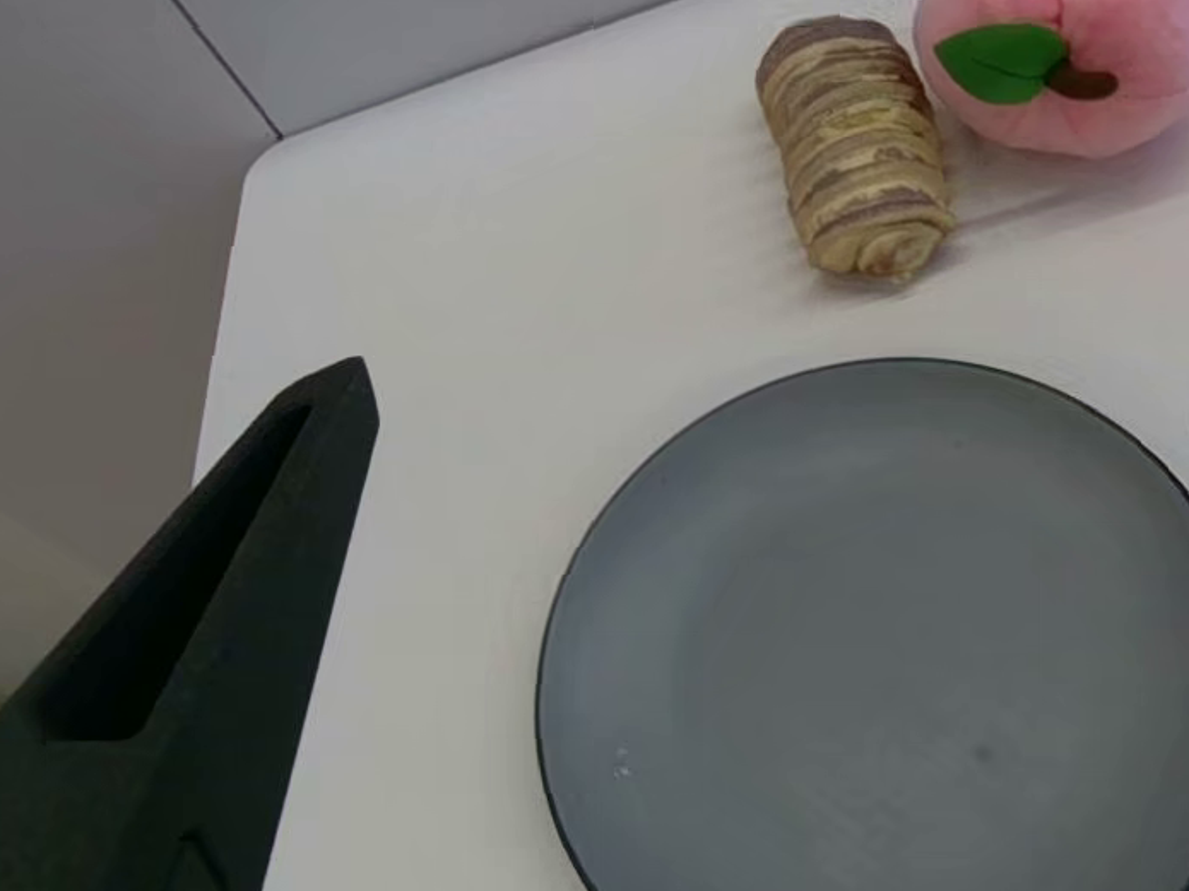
How wide should I open the fingers to get around the long bread in millimetres?
=> About 66 millimetres across.
Which one is farther, camera-wise: the grey plate or the long bread?
=> The long bread is the more distant one.
